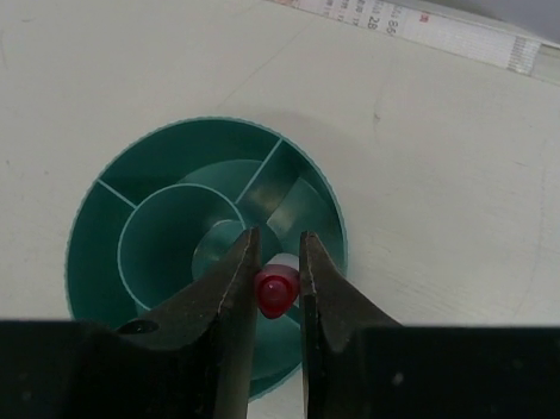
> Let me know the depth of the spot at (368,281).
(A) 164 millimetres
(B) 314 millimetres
B
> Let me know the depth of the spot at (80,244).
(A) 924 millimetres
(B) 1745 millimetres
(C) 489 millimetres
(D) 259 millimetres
D
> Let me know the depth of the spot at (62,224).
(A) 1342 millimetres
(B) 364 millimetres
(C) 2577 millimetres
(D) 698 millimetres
B
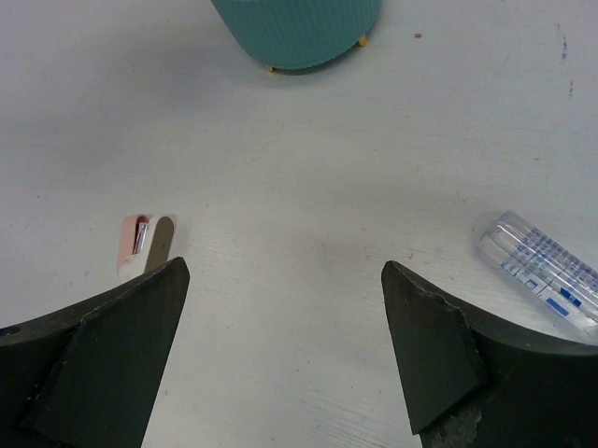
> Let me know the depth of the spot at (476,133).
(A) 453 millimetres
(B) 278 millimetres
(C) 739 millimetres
B
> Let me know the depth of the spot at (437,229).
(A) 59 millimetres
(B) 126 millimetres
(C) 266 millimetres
C
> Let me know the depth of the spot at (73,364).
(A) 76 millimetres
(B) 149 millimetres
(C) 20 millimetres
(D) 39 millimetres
A
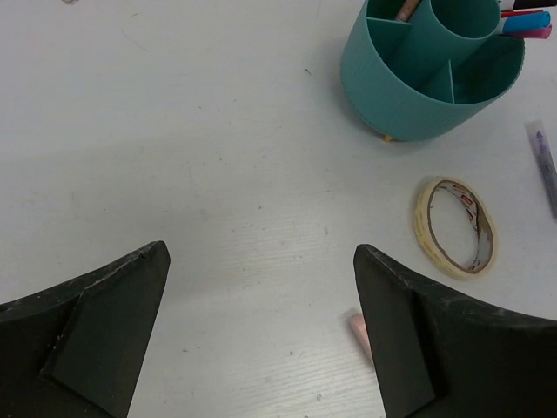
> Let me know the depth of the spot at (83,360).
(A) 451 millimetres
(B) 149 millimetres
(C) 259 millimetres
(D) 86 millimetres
D
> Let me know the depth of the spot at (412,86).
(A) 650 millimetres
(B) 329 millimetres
B
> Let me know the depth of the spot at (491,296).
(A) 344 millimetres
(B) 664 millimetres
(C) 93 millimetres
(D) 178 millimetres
A
